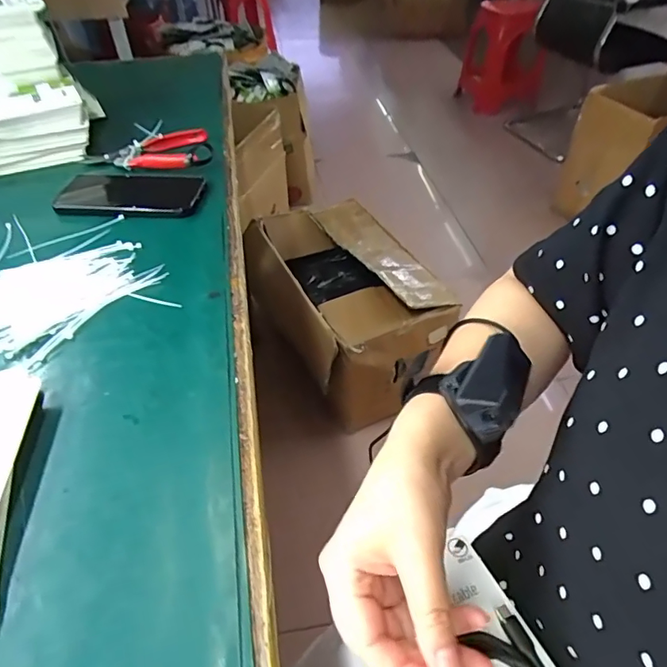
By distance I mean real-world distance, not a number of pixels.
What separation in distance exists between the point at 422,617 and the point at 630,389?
149mm

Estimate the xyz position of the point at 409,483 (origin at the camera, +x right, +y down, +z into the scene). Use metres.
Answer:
(0.041, 0.080, 0.259)

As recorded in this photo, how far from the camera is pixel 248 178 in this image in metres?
1.529

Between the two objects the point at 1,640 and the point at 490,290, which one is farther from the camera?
the point at 490,290

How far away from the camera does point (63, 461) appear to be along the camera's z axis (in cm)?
32.3

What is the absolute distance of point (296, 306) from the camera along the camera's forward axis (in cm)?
123.3

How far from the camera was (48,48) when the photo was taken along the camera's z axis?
618 millimetres

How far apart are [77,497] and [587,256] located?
35.4 cm

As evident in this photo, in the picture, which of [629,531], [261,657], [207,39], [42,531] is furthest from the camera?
[207,39]

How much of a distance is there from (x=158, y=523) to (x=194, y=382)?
0.363ft

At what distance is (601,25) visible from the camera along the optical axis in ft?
7.382

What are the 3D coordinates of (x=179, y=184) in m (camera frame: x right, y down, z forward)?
(-0.180, -0.173, 0.575)

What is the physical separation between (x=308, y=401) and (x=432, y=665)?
38.91 inches

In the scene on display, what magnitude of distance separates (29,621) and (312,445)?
95.1cm

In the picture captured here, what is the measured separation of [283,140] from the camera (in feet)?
5.391

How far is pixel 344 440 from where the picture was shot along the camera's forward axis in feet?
3.929

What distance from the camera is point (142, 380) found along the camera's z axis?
14.45 inches

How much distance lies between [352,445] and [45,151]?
868 millimetres

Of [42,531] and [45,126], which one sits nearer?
[42,531]

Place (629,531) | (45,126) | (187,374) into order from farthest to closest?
(45,126) > (187,374) > (629,531)

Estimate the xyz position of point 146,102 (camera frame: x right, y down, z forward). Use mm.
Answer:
(-315, -388, 834)

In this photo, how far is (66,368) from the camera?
1.245 feet

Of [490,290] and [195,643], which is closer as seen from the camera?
[195,643]
